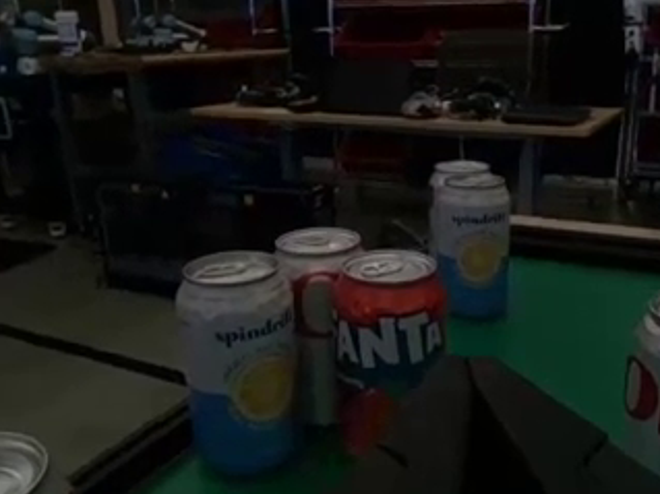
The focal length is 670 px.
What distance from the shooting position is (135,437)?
415 mm

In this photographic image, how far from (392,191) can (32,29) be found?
2.32 m

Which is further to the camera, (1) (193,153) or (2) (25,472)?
(1) (193,153)

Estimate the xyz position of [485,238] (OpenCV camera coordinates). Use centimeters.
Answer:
(13.5, -0.7, 57.1)

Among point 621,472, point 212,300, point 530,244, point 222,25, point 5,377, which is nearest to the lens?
point 621,472

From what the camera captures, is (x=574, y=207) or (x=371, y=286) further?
(x=574, y=207)

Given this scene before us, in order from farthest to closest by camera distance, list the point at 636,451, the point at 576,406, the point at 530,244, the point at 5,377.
the point at 5,377 > the point at 530,244 > the point at 576,406 > the point at 636,451

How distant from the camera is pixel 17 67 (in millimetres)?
3879

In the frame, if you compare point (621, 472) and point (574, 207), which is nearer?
point (621, 472)

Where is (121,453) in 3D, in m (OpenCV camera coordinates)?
(-0.122, 0.122, 0.403)

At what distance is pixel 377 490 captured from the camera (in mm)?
62

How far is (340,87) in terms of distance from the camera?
2.89 m

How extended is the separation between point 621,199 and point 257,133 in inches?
76.57

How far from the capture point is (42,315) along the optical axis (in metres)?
2.96

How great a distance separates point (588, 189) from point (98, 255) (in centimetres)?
271.7

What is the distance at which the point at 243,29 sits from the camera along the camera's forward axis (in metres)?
4.36

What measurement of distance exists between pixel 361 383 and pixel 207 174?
302.1 cm

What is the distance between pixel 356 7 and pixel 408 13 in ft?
0.99

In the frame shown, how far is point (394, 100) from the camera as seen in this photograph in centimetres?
276.6

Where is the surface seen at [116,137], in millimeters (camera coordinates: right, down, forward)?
(-1199, -620, 3973)

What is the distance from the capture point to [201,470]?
1.328 ft

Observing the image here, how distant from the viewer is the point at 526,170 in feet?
8.94

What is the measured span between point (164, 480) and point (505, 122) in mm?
2310
